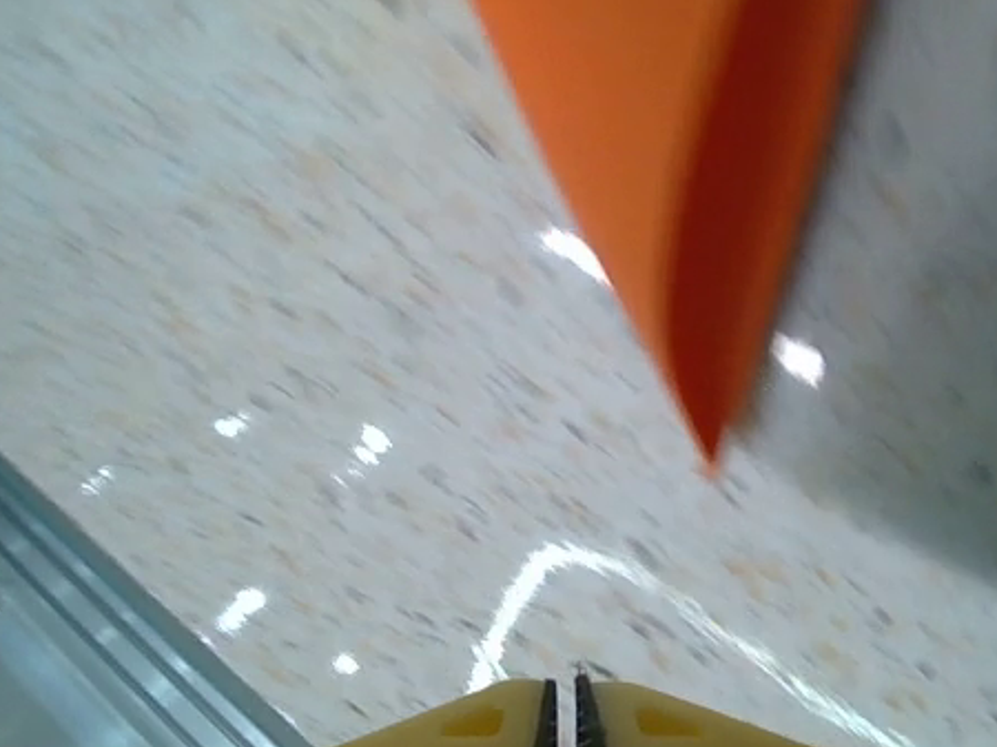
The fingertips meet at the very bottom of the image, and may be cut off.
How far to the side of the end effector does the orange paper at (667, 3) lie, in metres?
0.010 right
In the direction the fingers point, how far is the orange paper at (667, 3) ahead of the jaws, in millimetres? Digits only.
32
